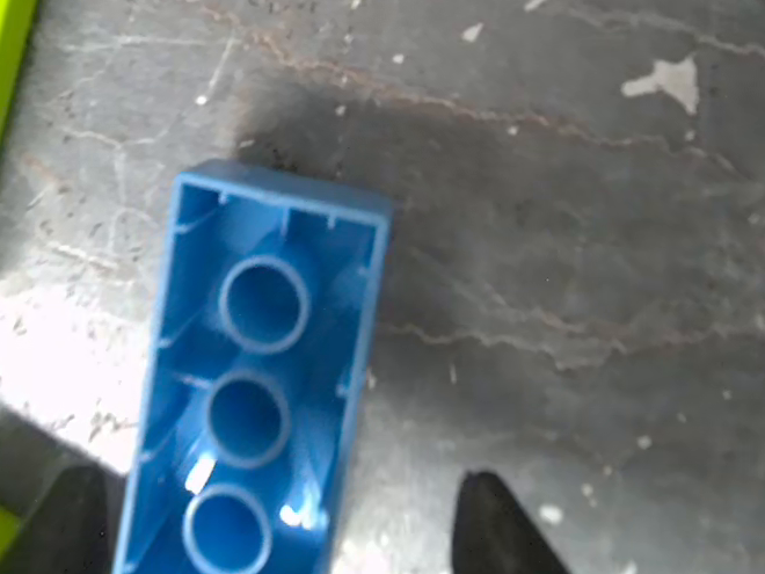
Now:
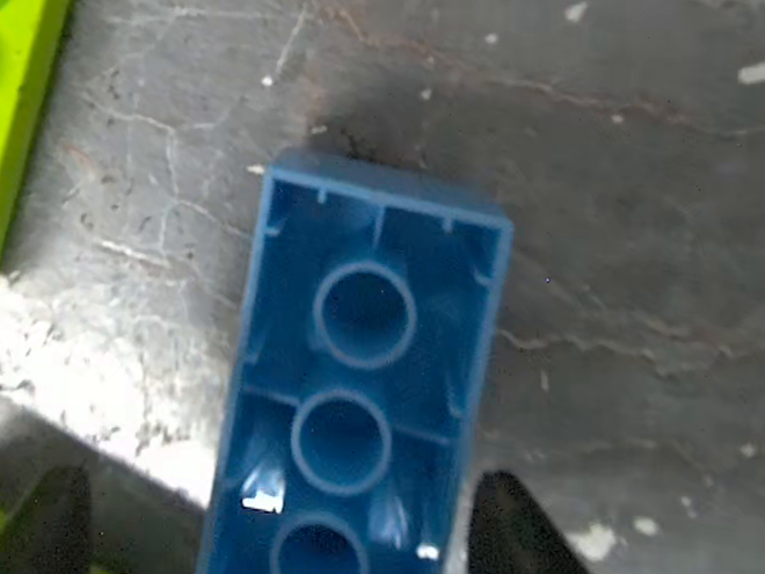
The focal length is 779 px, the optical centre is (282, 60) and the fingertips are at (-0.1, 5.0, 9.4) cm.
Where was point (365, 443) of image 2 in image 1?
[272, 423]
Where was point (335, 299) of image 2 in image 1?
[237, 290]
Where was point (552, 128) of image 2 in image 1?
[454, 139]
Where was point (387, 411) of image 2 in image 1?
[286, 392]
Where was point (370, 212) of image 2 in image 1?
[275, 214]
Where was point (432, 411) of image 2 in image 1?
[326, 392]
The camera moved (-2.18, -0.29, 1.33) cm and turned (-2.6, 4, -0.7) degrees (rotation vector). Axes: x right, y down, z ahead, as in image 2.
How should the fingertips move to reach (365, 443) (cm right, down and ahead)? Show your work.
Same point in image 1: (272, 423)
Lens distortion: small
Without the rotation = (272, 423) rotated by (2.6, -4, 0.7) degrees = (214, 382)
Parallax in x = 214 - 365 = -151 px
Pixels from centre = 214 - 282 = -68 px
Depth = (focal length * move right - pixels from centre * move ahead) / parallax = (779 * (-2.18) - (-68) * 1.33) / (-151) = (-1698.22 - (-90.44)) / (-151) = -1607.78 / (-151) = 10.6 cm
Right of the camera ≈ 1.2 cm
Down from the camera ≈ 4.9 cm
Offset = (right, down, depth) - fingertips = (1.2, 4.9, 10.6) - (-0.1, 5.0, 9.4) = (1.3, -0.1, 1.2) cm
Would closing now pinch that exact spot? maybe
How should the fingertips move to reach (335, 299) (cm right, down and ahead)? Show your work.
Same point in image 1: (237, 290)
Lens distortion: small
Without the rotation = (237, 290) rotated by (2.6, -4, 0.7) degrees = (180, 253)
Parallax in x = 180 - 335 = -155 px
Pixels from centre = 180 - 282 = -102 px
Depth = (focal length * move right - pixels from centre * move ahead) / parallax = (779 * (-2.18) - (-102) * 1.33) / (-155) = (-1698.22 - (-135.66)) / (-155) = -1562.56 / (-155) = 10.1 cm
Right of the camera ≈ 0.7 cm
Down from the camera ≈ 2.9 cm
Offset = (right, down, depth) - fingertips = (0.7, 2.9, 10.1) - (-0.1, 5.0, 9.4) = (0.8, -2.1, 0.7) cm
Would closing now pinch that exact spot? no
